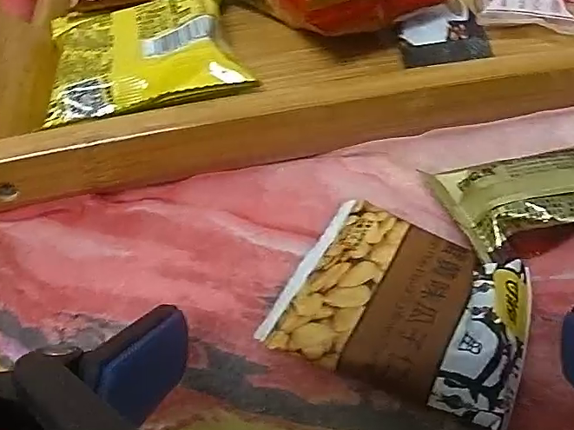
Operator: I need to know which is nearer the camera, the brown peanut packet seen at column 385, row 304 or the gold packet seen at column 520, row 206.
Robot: brown peanut packet
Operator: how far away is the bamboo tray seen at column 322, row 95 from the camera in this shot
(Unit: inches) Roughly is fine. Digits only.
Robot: 8
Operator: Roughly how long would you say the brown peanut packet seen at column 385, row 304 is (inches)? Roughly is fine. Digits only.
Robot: 3
